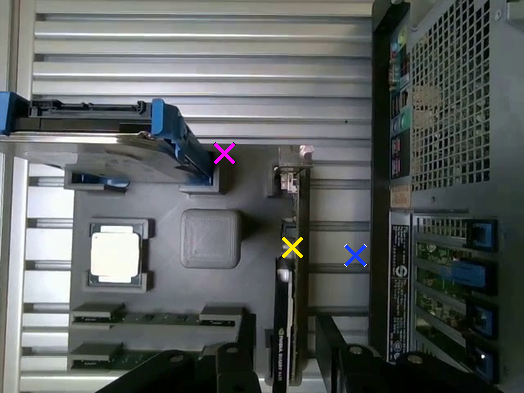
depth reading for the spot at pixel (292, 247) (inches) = 8.8
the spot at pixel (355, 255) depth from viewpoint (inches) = 11.9
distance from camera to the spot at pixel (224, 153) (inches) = 11.9
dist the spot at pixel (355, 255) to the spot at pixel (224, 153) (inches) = 6.1
